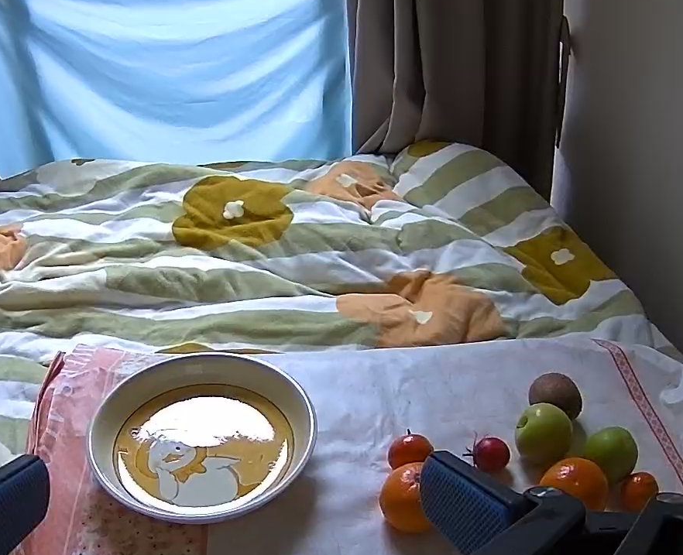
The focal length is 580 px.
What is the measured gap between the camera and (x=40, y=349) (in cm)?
88.9

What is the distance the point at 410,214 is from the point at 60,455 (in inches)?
36.09

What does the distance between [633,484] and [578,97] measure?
1321mm

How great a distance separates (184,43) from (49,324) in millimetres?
990

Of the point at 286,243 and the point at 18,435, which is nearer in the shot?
the point at 18,435

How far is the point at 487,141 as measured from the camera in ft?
5.305

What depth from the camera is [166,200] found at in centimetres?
125.5

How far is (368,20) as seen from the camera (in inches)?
54.41

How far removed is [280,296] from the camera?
3.366 feet

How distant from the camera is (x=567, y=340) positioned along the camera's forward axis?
0.656 metres

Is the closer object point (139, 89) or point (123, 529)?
point (123, 529)

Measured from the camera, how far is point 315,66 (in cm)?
165.0

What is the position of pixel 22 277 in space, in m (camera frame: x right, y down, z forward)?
(-0.622, -0.009, 1.014)

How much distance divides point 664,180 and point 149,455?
122.3 centimetres

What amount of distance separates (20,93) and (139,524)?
5.135ft

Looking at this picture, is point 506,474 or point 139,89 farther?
point 139,89

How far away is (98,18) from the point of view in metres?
1.455

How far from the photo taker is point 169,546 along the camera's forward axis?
398 mm

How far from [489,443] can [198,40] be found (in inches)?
57.33

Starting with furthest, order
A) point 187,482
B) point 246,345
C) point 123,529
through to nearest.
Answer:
point 246,345
point 187,482
point 123,529

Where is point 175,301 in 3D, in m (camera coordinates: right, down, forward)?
(-0.296, 0.042, 1.005)

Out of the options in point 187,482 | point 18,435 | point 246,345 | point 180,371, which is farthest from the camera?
point 246,345

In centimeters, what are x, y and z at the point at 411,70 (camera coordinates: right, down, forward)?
(19.0, -52.0, 138.8)
